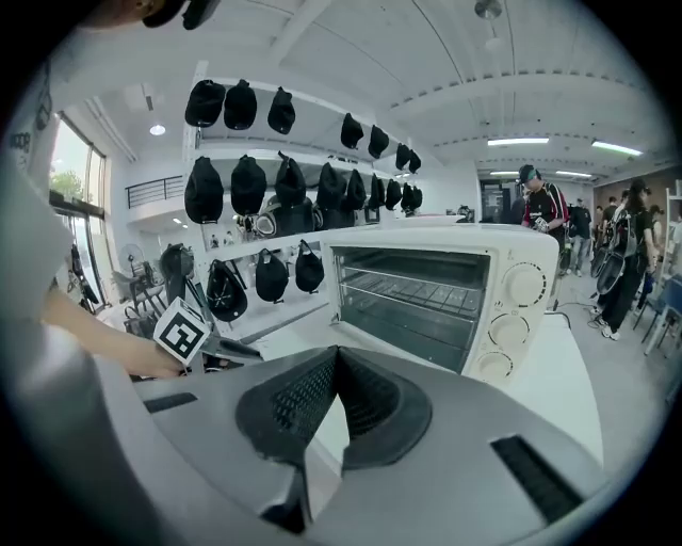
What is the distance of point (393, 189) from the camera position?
4.069 ft

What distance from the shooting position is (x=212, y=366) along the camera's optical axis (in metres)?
0.200

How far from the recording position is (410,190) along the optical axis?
4.713 ft

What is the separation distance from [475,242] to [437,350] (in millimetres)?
212

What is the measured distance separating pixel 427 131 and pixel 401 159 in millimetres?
2482

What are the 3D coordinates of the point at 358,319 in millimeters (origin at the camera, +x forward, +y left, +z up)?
(421, -47, -133)

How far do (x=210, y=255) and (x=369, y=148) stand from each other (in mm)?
1301

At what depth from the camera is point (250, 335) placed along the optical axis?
690 mm

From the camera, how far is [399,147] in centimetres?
132.7

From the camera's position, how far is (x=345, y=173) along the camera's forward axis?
0.996 metres

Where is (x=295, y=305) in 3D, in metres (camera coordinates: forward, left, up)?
(0.887, 0.256, -0.202)

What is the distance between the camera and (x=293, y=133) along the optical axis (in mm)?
1069

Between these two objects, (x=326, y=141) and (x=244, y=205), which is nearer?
(x=244, y=205)

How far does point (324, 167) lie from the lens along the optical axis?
2.673 ft

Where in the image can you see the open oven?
(427, 288)

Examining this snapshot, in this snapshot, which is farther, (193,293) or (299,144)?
(193,293)

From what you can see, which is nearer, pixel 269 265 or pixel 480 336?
pixel 480 336

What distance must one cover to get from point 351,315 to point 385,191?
1137 millimetres
